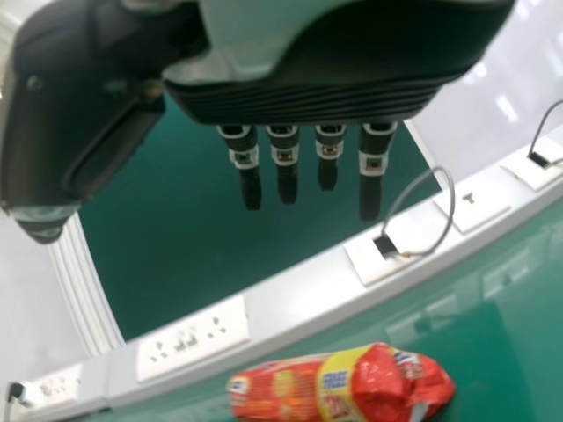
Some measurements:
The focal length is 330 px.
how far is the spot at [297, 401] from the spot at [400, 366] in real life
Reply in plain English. Measured point to point, the spot at [400, 366] and the spot at [297, 401] are 5.0 centimetres apart.
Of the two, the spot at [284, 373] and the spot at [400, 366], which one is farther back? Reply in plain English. Between the spot at [400, 366] and the spot at [284, 373], the one that lies farther from the camera is the spot at [284, 373].
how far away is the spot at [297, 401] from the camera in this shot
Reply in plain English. Along the camera's viewing axis, the spot at [297, 401] is 14.1 centimetres out.
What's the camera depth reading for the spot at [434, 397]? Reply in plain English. The camera sees the spot at [434, 397] at a depth of 13.5 centimetres.
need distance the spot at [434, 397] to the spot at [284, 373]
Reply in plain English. distance from the spot at [434, 397] to the spot at [284, 373] is roughly 7.4 centimetres
